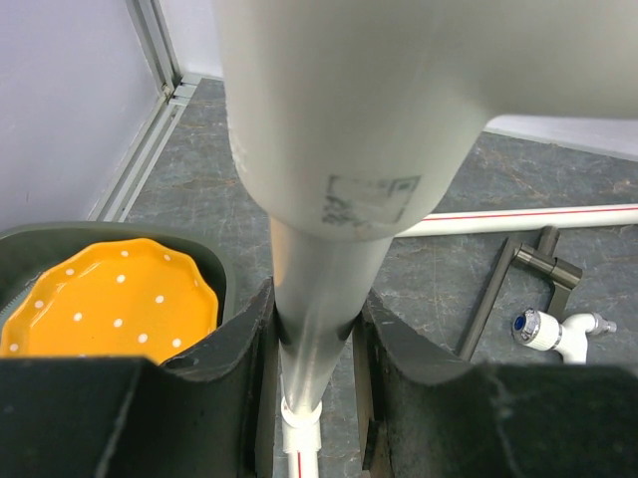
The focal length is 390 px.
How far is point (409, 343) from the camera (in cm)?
8.9
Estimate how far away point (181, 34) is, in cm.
54.6
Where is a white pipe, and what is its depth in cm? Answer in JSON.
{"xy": [300, 427], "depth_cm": 31.4}
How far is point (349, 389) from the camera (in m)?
0.37
